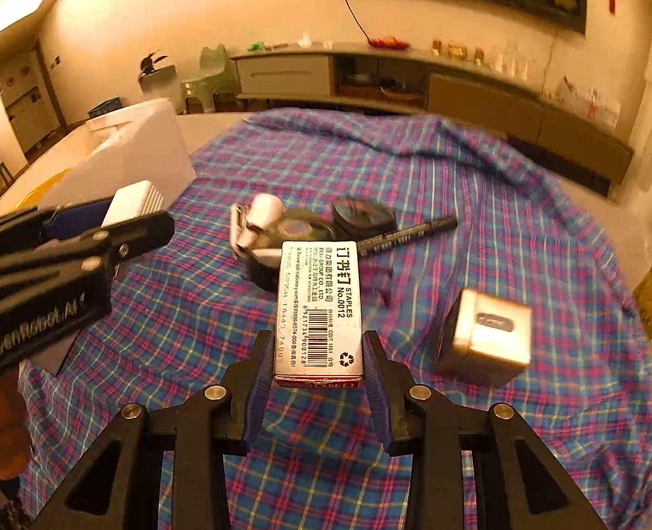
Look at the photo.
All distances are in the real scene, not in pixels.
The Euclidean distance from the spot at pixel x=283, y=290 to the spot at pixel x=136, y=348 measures 16 cm.
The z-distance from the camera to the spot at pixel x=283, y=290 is 13 cm.
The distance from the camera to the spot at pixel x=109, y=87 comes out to 209 cm.
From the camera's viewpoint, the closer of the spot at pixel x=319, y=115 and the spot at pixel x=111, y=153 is the spot at pixel x=111, y=153.
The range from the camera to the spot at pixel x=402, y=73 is 132 cm.
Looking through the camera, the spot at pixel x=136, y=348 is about 19 cm away.
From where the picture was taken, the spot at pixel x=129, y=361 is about 18 cm away.
